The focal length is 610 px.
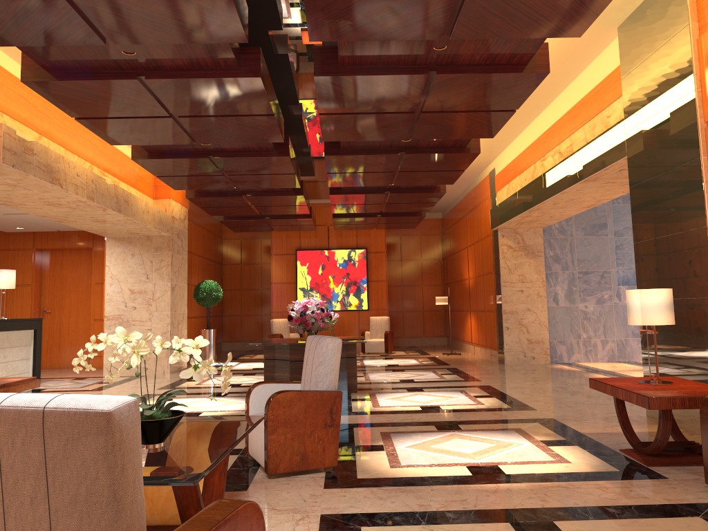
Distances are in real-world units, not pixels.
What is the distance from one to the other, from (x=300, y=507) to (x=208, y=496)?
0.59 meters

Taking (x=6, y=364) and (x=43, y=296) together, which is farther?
(x=43, y=296)

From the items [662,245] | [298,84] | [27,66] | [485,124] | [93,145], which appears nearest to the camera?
[27,66]

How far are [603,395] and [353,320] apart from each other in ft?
31.7

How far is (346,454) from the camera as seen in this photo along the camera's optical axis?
16.3 feet

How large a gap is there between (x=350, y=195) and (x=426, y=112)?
15.8ft

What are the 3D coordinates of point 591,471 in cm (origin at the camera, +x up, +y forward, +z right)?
(-161, 430, 167)

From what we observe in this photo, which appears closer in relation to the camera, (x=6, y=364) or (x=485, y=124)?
(x=485, y=124)

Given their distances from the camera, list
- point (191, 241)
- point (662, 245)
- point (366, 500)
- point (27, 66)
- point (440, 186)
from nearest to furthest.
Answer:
point (366, 500)
point (27, 66)
point (662, 245)
point (440, 186)
point (191, 241)

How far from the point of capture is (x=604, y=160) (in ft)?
23.4

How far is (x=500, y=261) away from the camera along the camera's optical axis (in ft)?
40.7

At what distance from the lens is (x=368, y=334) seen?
53.2 ft

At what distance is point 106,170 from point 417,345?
38.6 feet

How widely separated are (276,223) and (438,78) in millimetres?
9586

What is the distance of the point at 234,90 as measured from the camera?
5.87 m

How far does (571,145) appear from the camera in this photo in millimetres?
8421

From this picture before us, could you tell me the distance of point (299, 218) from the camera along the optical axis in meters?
14.2

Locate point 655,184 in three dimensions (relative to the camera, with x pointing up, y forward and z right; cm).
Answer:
(55, 599, 295)

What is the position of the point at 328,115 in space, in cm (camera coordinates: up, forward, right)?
(137, 671, -28)

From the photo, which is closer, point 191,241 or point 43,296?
point 43,296

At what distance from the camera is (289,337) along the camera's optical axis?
53.7 feet

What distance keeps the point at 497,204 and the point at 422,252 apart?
6974 millimetres

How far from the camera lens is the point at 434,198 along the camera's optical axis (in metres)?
11.9
